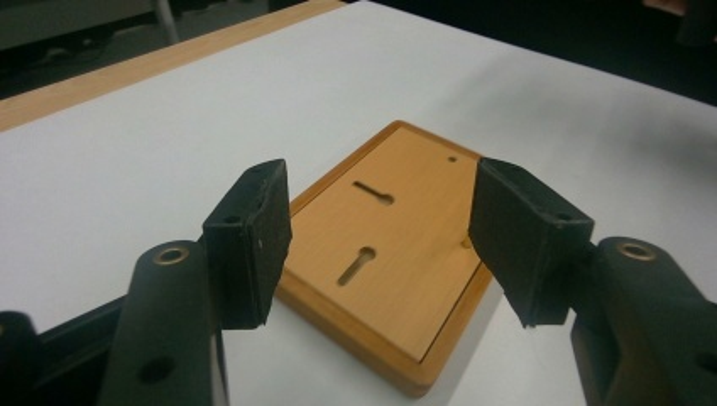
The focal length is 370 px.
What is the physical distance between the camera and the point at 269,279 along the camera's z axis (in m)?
0.085

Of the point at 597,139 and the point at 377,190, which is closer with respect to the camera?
the point at 377,190

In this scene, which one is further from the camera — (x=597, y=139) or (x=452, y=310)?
(x=597, y=139)

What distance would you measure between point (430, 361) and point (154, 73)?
378 millimetres

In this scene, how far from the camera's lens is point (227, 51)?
41.4 centimetres

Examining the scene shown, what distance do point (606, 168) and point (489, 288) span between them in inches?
7.29

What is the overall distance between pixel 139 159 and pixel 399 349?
0.776 ft

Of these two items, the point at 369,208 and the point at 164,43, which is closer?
the point at 369,208

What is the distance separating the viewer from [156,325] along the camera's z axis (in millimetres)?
56

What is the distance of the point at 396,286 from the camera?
7.76 inches

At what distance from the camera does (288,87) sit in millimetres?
369

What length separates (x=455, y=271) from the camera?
20.7 cm

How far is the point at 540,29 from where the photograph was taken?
1.817 feet

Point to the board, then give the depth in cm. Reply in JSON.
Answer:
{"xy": [398, 254], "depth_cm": 21.2}

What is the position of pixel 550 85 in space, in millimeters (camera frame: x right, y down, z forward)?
(219, -135, 417)

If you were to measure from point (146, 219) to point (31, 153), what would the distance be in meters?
0.123

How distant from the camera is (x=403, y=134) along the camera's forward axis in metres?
0.296

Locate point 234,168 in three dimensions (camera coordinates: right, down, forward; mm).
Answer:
(-95, -27, 279)
